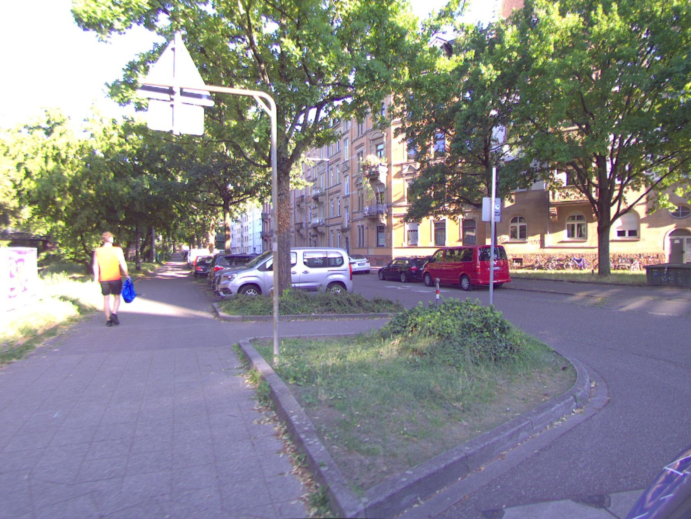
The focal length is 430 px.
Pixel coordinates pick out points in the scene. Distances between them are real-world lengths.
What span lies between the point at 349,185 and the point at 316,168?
13021mm

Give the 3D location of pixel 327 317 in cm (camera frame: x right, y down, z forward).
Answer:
(-43, 129, 998)

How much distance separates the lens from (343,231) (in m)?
47.7

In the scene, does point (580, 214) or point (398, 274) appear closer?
point (398, 274)

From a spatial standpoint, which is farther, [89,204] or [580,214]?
[580,214]

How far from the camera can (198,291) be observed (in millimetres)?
16510

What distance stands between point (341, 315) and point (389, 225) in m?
29.7

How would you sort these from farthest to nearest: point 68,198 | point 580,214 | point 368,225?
point 368,225
point 580,214
point 68,198

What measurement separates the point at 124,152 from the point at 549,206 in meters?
28.1

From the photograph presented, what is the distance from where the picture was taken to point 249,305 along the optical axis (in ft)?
32.2

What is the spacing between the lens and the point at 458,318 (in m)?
6.44

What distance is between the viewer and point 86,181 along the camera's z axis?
2618cm

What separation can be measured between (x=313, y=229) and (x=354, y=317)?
4613 cm

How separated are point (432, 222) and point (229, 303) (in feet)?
94.0

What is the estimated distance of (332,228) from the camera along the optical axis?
5254 centimetres

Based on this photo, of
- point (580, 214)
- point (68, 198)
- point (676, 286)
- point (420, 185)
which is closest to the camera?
point (676, 286)

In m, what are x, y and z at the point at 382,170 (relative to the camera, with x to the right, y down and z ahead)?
(3.35, -7.76, 38.87)

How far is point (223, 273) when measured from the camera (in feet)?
42.0

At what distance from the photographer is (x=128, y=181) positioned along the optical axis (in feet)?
73.5

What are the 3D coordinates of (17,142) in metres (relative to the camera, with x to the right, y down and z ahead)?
(-16.73, -5.76, 21.38)

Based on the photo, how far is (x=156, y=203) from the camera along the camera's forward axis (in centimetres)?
2562

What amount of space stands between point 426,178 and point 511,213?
12.1 metres

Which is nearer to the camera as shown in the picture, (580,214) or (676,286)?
(676,286)
